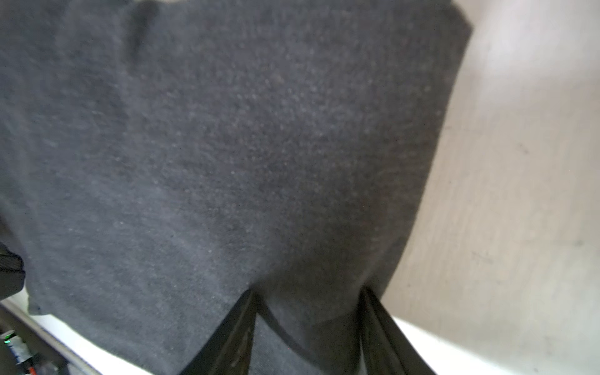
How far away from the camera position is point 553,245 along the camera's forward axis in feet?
0.229

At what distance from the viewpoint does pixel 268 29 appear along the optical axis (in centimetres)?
6.3

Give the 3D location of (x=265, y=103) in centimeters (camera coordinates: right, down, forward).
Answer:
(-1.2, -2.3, 6.7)

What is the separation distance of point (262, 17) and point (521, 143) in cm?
8.9

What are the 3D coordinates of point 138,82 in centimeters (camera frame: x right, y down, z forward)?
(-6.2, -3.5, 7.9)

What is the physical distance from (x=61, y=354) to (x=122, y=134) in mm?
353

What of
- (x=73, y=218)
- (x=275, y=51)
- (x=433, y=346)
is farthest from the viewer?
(x=73, y=218)

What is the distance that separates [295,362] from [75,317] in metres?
0.155

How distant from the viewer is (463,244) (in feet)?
0.259

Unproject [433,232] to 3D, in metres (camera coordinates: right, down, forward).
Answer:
(0.050, 0.018, 0.081)

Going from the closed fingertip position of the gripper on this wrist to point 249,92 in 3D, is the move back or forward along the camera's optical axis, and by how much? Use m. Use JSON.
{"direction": "back", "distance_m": 0.027}

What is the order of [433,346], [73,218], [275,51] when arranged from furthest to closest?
[73,218]
[433,346]
[275,51]

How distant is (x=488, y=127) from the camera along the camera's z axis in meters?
0.069

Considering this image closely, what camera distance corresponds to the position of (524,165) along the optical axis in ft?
0.223

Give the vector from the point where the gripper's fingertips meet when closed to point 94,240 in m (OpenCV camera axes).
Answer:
(-0.116, -0.020, 0.023)

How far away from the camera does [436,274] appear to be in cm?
8.4

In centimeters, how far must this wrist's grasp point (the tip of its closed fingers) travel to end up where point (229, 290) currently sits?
3.7

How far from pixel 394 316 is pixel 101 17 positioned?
16.7cm

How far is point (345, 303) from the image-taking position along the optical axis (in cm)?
9.1

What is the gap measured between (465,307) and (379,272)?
3.4 cm

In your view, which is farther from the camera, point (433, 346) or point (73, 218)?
point (73, 218)

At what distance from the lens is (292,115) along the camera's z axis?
66 mm

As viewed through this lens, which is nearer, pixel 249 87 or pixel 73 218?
pixel 249 87

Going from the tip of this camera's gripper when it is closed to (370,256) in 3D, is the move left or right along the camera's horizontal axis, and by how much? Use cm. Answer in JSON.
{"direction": "right", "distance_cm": 2.9}

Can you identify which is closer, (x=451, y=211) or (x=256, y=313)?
(x=451, y=211)

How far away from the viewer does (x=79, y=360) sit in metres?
0.244

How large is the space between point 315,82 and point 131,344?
18.0cm
